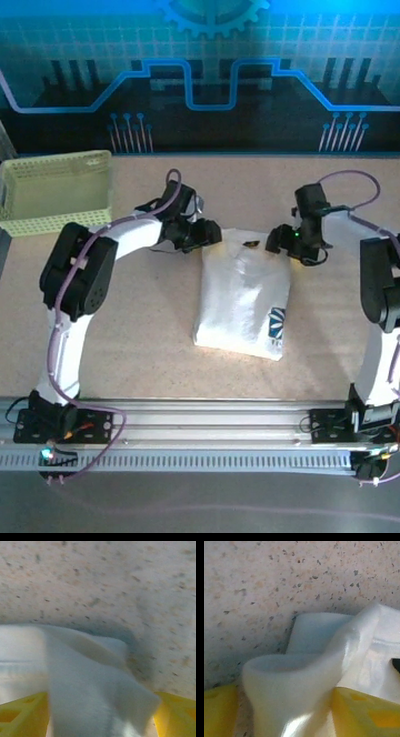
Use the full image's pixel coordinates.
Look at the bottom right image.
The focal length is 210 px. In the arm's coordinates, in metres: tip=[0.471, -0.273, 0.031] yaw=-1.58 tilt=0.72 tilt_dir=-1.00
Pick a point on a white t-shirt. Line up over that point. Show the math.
White t-shirt: at (289, 691)
Going straight down, the gripper lands at: (284, 696)
Error right in the image ≈ -0.006 m, after correcting for the viewing angle (in raw pixels, the point is right of the landing spot)
Error up in the image ≈ 0.009 m
Image right, in the arm's axes = (cos(yaw), sin(yaw)) = (cos(-1.58), sin(-1.58)) = (-0.009, -1.000)
Image up, in the arm's axes = (-sin(yaw), cos(yaw)) = (1.000, -0.009)
Move = error right × image right + error up × image up = -0.006 × (-0.009, -1.000) + 0.009 × (1.000, -0.009) = (0.009, 0.006) m
Target = tip + move = (0.471, -0.273) + (0.009, 0.006) = (0.480, -0.267) m
Length of the move = √(0.009² + 0.006²) = 0.011 m
Lined up before the move (within 0.02 m)? 0.011 < 0.02, so yes
